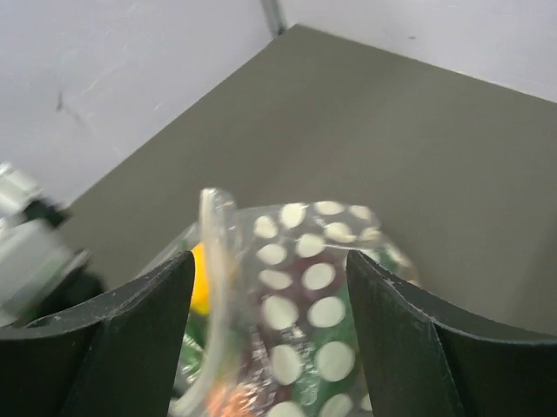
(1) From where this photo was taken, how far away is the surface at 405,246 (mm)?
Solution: Roughly 405 millimetres from the viewpoint.
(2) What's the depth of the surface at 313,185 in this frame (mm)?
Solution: About 490 millimetres.
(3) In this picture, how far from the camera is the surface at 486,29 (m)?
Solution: Estimated at 0.458 metres.
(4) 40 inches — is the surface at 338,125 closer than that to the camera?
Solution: Yes
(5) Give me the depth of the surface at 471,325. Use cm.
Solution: 7.3 centimetres.
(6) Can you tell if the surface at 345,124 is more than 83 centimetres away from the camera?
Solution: No
